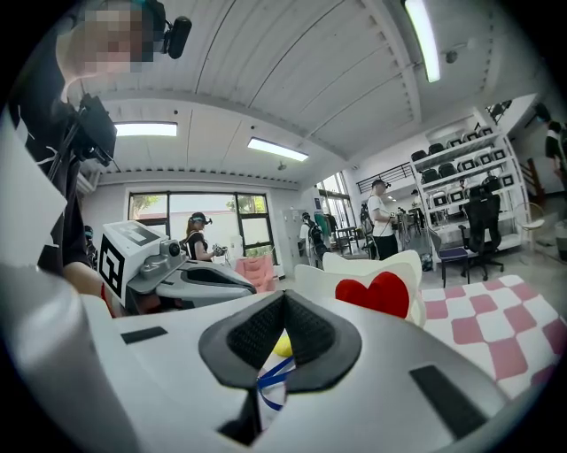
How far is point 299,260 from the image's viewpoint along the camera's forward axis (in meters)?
3.624

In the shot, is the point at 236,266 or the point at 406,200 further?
the point at 406,200

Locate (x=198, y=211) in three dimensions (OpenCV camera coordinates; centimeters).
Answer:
(-214.4, -35.0, 299.3)

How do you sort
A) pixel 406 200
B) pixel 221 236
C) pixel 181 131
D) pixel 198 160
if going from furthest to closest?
pixel 406 200
pixel 221 236
pixel 198 160
pixel 181 131

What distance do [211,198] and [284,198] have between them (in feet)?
7.280

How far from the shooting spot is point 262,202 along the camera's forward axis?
4112mm

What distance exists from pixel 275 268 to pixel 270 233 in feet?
3.551

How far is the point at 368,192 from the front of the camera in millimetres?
6631

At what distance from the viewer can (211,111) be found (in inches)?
55.08

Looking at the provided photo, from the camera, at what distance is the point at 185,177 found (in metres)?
2.551

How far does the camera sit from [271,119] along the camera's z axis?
1.759 m

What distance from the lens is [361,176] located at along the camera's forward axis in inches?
291.18

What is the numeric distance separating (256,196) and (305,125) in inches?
97.45

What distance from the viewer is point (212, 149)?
7.084 feet

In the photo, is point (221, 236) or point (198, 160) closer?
point (198, 160)

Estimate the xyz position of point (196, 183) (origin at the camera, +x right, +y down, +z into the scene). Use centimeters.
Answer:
(-212.4, -99.5, 278.9)

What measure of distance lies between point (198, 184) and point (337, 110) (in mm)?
3283
